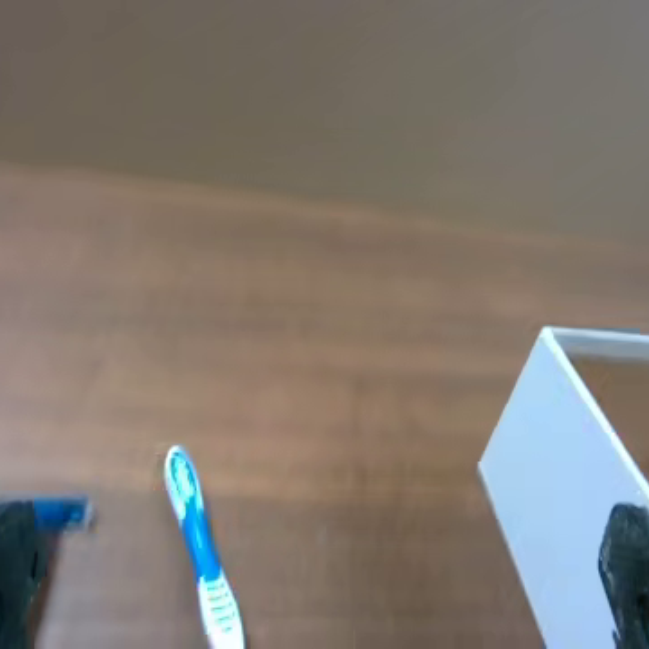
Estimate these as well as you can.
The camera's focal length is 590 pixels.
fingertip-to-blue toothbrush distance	0.209 m
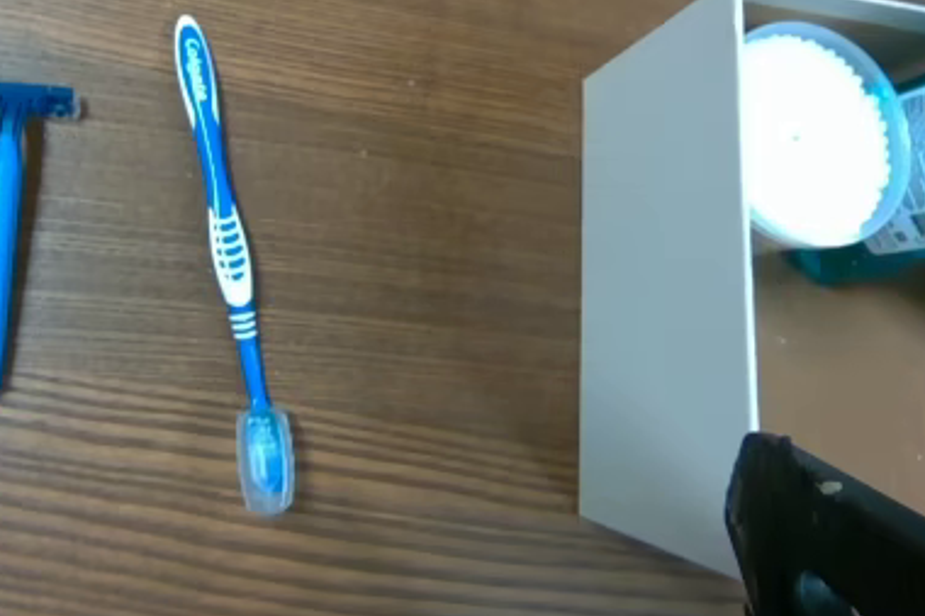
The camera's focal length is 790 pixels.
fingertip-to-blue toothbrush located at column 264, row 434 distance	0.190 m
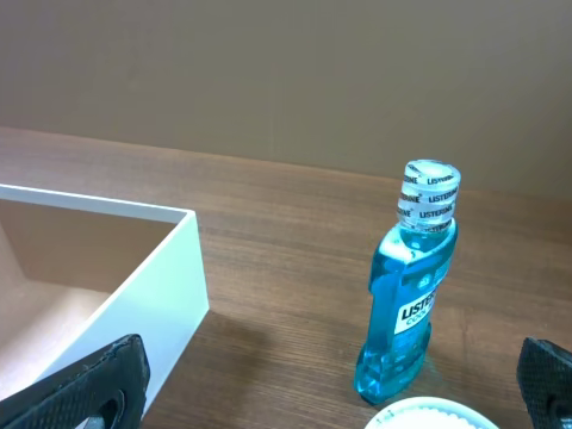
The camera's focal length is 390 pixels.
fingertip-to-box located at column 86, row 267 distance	0.333 m
